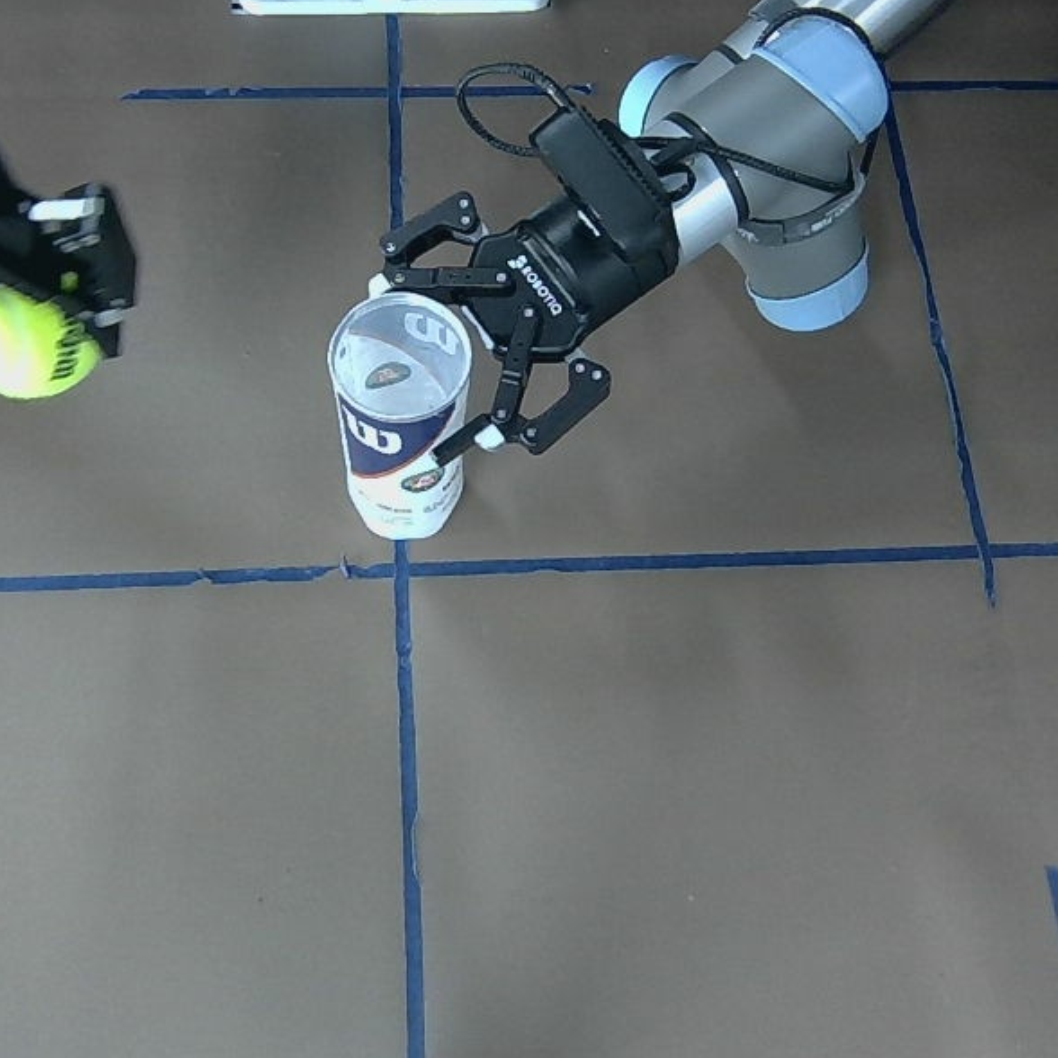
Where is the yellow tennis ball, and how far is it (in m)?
(20, 346), 0.569 m
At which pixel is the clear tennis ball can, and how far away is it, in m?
(402, 362), 0.756 m
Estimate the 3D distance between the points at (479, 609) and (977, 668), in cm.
33.4
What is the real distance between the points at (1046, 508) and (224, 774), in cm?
59.0
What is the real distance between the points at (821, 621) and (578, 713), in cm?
17.8
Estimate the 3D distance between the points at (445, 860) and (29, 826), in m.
0.254
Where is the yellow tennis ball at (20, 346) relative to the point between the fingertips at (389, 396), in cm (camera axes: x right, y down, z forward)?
-15.9, -2.1, -12.2
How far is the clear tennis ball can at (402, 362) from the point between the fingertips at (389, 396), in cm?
6.8
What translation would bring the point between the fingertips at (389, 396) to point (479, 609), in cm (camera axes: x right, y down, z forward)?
4.9, 13.8, 13.0
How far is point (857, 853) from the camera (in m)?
0.771
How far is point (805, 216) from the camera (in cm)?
71.6
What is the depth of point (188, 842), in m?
0.757
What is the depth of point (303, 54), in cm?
101.1
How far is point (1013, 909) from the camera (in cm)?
75.8
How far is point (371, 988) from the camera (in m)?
0.727
